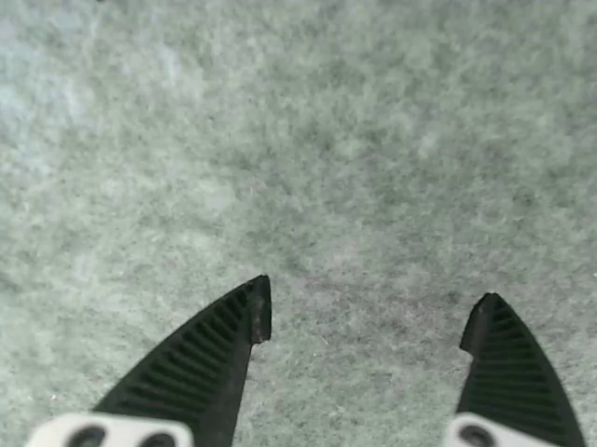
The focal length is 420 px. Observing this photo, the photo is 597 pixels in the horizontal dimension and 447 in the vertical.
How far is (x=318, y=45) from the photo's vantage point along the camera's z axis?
0.319ft

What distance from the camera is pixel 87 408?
0.506 ft

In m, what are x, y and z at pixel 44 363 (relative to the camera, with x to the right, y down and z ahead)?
(-0.090, 0.048, 0.145)

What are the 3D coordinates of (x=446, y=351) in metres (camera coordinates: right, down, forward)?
(0.046, 0.042, 0.138)

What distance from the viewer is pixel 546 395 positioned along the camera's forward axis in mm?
84

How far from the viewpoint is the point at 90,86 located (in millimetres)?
102

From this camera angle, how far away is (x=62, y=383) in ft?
0.488

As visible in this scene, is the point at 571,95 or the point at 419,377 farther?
the point at 419,377

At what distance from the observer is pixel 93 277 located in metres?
0.128

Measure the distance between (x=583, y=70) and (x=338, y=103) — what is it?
2.28 inches

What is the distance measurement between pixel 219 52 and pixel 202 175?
31 mm

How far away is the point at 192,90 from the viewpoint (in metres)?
0.102

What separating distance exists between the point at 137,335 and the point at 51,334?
28 mm

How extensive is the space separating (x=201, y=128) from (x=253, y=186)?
2.0 centimetres

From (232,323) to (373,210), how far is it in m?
0.048

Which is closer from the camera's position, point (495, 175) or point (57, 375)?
point (495, 175)

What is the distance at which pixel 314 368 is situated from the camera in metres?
0.143

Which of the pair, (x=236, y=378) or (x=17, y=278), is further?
(x=17, y=278)

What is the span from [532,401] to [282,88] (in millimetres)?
86

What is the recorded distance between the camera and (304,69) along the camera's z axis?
0.100 m

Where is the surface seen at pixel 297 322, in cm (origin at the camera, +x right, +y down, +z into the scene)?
(-0.3, 3.2, 13.4)
